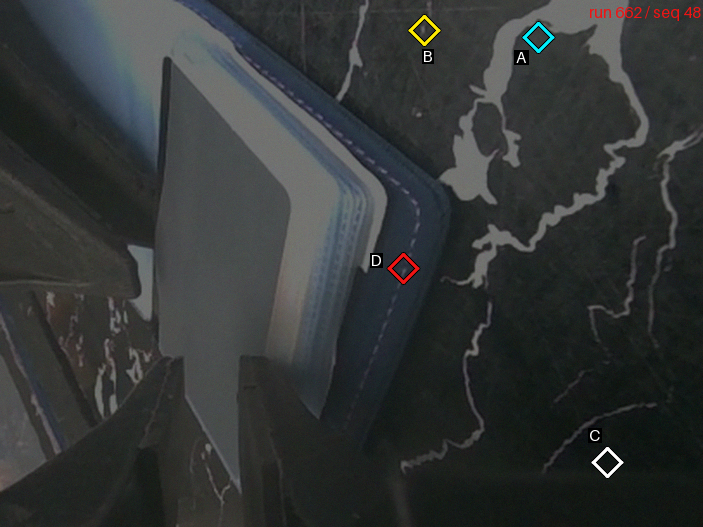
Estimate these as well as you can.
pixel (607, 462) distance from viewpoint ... 4.2 inches
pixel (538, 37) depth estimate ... 3.8 inches
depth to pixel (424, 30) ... 4.4 inches
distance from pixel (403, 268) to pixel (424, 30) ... 1.4 inches
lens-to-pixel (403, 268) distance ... 4.8 inches
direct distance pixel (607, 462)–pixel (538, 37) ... 2.2 inches
